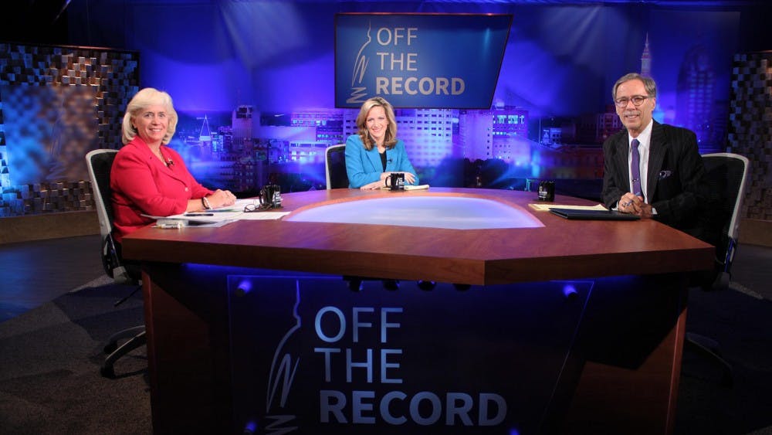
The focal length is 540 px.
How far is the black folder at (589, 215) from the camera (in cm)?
192.6
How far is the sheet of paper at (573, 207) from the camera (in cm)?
231.2
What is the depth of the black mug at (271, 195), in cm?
225.4
